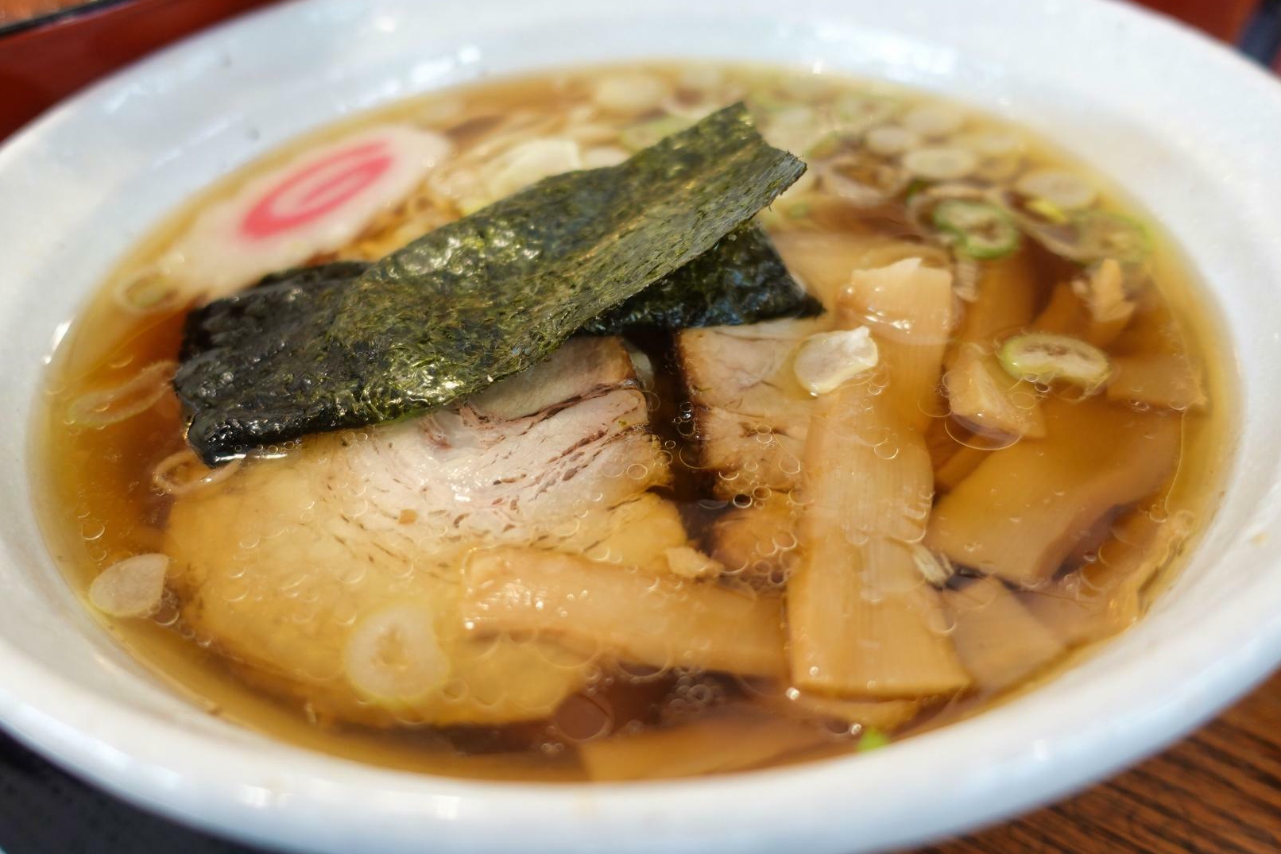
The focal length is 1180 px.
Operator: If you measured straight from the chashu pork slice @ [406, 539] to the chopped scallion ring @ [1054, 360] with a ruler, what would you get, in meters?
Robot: 0.098 meters
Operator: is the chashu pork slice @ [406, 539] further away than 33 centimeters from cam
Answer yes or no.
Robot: no
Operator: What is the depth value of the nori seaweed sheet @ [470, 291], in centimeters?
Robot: 16.6 centimeters
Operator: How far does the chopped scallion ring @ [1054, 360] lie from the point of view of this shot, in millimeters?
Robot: 175 millimeters
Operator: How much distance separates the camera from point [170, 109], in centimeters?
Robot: 22.0 centimeters
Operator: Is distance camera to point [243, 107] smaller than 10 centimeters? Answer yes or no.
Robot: no
